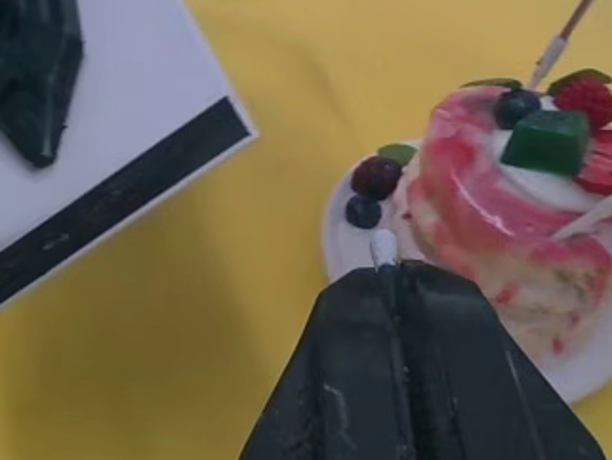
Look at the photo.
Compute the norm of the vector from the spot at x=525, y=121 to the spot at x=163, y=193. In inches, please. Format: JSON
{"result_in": 4.7}

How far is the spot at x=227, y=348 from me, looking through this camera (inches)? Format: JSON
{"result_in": 10.0}

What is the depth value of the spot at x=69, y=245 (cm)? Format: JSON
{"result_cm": 15.8}

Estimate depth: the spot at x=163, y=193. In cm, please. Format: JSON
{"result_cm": 15.4}

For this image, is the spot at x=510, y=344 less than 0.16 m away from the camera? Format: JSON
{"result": true}

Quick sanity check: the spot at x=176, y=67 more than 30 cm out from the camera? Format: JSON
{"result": false}

